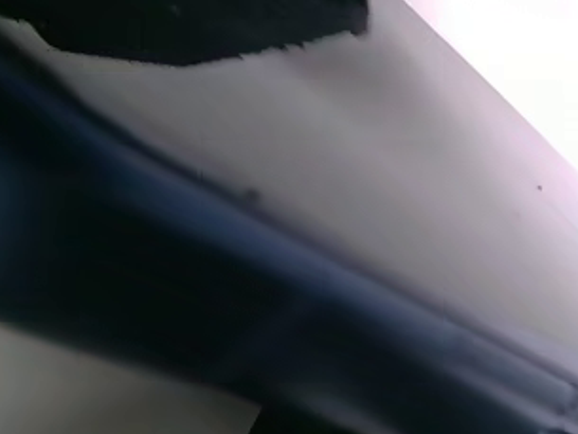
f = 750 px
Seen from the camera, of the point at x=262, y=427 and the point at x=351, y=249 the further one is the point at x=262, y=427.
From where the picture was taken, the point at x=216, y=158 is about 4.6 centimeters away.
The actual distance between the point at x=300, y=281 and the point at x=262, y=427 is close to 1.9 centimeters.
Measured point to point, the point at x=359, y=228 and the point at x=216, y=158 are 1.0 centimeters apart.
